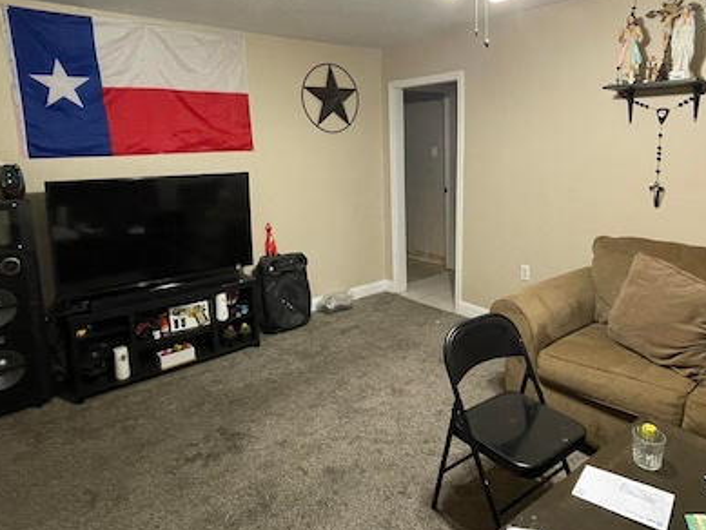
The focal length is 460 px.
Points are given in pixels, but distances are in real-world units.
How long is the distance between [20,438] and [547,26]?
13.0 feet

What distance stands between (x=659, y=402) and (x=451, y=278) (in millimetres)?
3297

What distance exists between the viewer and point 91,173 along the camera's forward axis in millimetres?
3208

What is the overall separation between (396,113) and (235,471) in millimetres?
3238

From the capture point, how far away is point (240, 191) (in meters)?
3.42

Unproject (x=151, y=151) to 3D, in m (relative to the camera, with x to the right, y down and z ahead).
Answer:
(-1.41, -0.83, 3.36)

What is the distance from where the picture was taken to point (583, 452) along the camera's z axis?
2318 mm

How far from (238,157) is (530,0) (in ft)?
8.05

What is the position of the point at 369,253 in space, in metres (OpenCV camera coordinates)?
(0.19, -0.15, 4.67)

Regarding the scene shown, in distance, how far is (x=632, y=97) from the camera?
2.59 metres

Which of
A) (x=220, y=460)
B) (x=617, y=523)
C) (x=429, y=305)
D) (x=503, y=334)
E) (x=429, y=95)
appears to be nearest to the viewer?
(x=617, y=523)

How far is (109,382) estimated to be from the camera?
314 centimetres

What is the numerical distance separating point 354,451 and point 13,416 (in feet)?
6.44

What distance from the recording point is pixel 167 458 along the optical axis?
8.16 feet

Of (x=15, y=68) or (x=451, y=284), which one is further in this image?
(x=451, y=284)

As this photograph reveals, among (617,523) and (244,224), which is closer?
(617,523)

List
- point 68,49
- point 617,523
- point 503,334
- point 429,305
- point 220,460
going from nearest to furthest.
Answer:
point 617,523 < point 503,334 < point 220,460 < point 68,49 < point 429,305

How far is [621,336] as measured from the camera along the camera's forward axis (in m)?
2.26

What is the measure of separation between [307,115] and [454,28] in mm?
1441

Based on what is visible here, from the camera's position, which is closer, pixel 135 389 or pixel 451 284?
pixel 135 389

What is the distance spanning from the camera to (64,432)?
2.73m

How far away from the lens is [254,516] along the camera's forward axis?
2.09 metres

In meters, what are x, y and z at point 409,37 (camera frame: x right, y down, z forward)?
(0.50, -1.98, 3.74)
